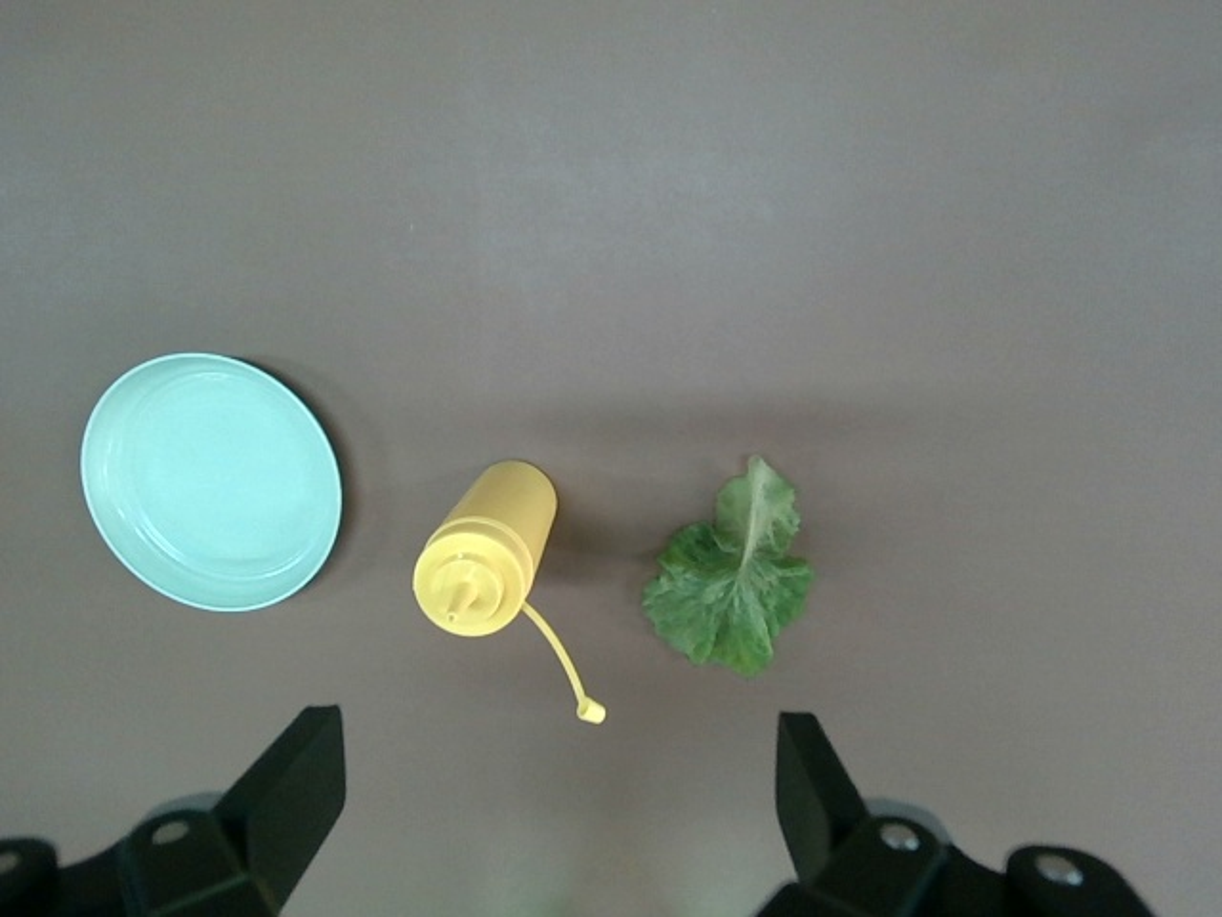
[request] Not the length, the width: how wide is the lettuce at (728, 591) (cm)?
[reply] Around 11 cm, I'd say.
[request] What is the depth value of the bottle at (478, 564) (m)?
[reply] 0.39 m, roughly.
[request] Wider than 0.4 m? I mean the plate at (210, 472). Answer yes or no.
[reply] No
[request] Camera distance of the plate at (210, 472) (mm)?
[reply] 563 mm from the camera.
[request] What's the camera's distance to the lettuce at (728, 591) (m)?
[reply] I'd estimate 0.55 m.
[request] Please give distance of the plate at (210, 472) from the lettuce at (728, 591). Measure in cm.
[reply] I'd say 40 cm.
